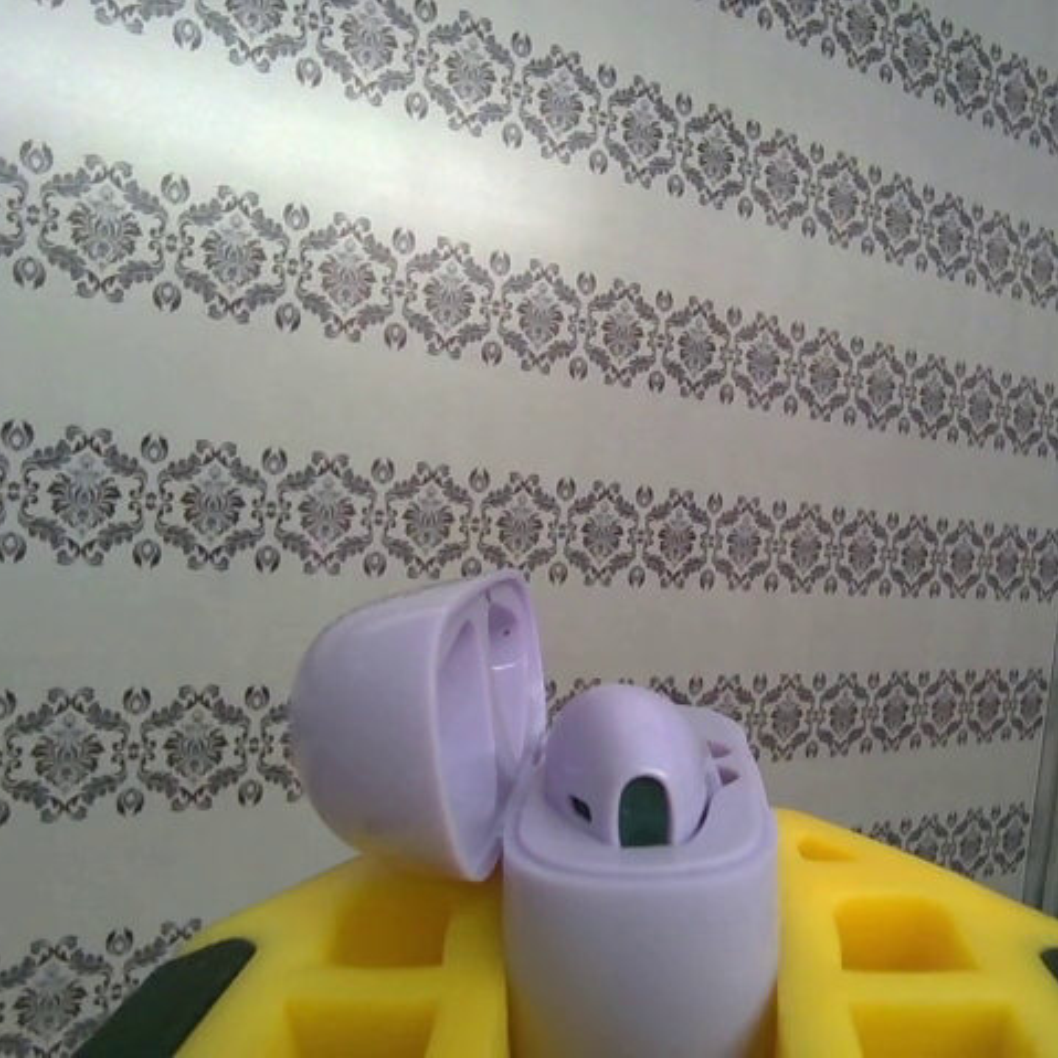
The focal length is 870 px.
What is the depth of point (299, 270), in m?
0.481
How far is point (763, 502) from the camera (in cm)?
65.5
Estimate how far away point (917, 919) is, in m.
0.070
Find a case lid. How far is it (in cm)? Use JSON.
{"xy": [400, 714], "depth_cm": 6.2}
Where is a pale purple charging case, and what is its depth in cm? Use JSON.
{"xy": [643, 904], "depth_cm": 5.7}
